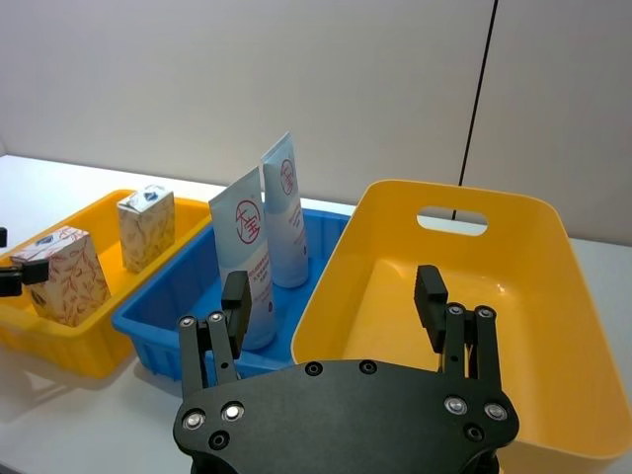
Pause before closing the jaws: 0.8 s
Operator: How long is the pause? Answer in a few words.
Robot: 0.8 s
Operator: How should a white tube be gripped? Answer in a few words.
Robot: Gently, without squeezing it hard
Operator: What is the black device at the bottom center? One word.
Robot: Gripper
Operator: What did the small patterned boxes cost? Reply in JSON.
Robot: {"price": null, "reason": "can't tell from the photo"}
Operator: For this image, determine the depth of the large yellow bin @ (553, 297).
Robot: In camera coordinates, the large yellow bin @ (553, 297) has a depth of 14.0 inches.
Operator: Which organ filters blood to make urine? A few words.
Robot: The kidneys
